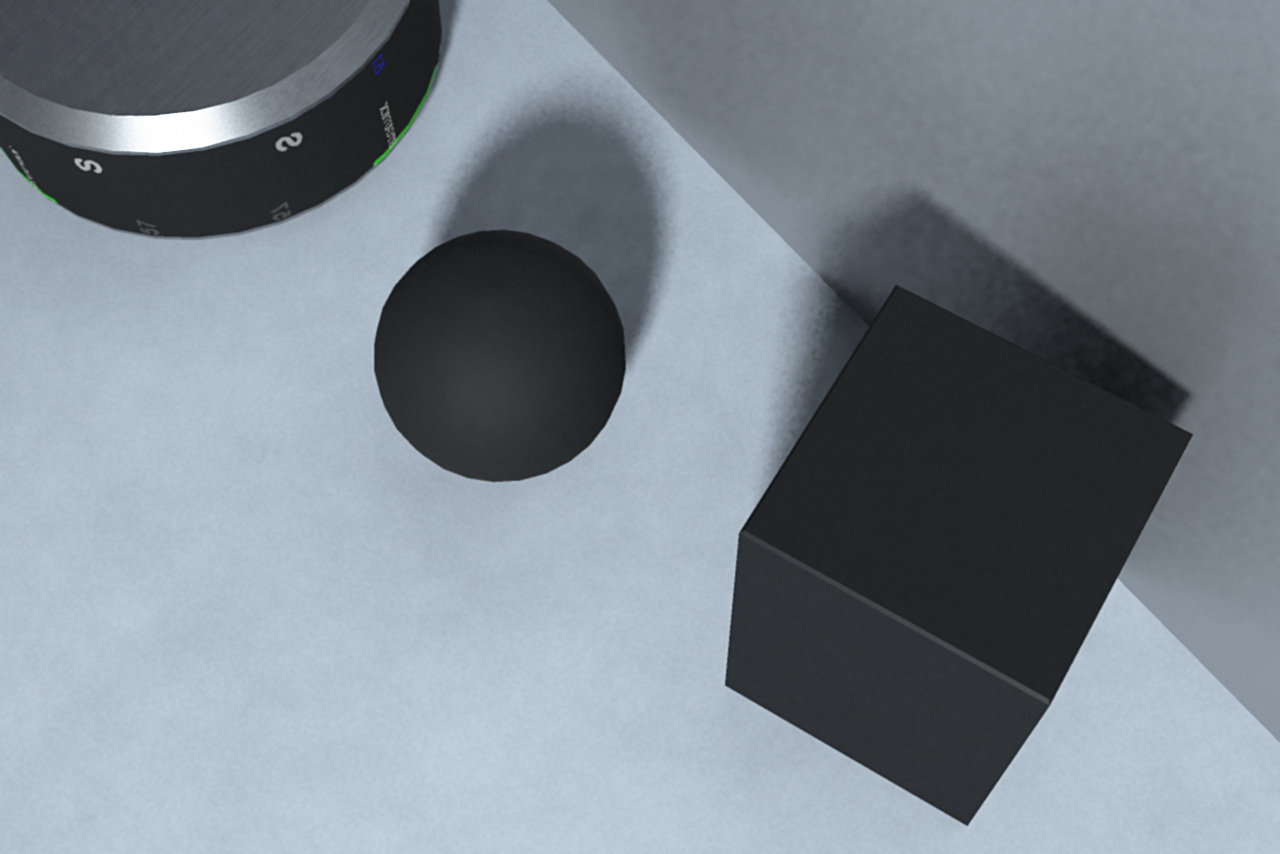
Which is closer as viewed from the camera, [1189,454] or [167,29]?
[1189,454]

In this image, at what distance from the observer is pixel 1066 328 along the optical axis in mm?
246

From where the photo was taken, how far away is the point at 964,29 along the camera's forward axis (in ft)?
0.727

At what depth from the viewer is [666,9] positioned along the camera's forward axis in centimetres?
29.1

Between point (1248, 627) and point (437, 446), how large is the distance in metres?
0.123

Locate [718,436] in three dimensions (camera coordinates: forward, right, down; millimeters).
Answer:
(292, 13, 2)

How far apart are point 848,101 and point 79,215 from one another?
0.138 metres

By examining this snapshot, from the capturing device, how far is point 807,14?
25.3cm

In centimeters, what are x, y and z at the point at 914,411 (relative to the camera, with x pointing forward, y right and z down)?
(22.2, 3.5, -0.2)

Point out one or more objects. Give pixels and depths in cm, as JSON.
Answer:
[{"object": "ball", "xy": [499, 355], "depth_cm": 25.7}]

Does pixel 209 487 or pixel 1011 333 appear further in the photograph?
pixel 209 487

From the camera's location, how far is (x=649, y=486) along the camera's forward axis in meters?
0.288

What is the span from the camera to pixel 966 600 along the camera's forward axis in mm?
211

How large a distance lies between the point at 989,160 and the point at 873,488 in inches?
1.99

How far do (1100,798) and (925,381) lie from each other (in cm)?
8.2

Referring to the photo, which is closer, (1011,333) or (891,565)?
(891,565)

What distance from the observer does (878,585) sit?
212mm

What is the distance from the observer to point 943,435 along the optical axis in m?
0.220
